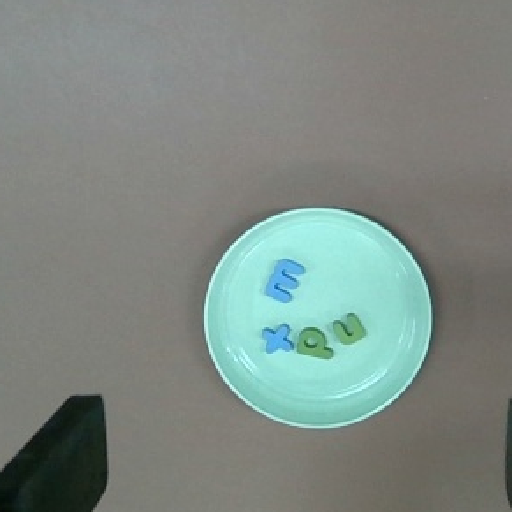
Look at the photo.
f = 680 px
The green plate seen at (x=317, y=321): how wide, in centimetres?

20.0 centimetres.

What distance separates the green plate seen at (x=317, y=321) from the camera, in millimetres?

619 millimetres.

